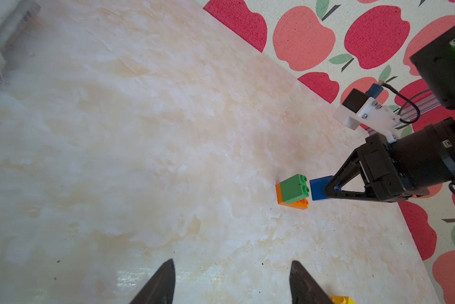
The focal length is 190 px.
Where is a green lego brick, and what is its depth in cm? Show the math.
Position in the image: (294, 190)
Edges: (281, 193), (306, 184)
Apparent size = sqrt((306 - 281)^2 + (193 - 184)^2) = 27 px
Real size ≈ 4.1 cm
Depth = focal length * real size / apparent size = 190 * 4.1 / 27 = 28.9 cm
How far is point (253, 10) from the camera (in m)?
0.471
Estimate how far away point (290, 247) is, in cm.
28.7
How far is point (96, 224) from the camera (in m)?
0.168
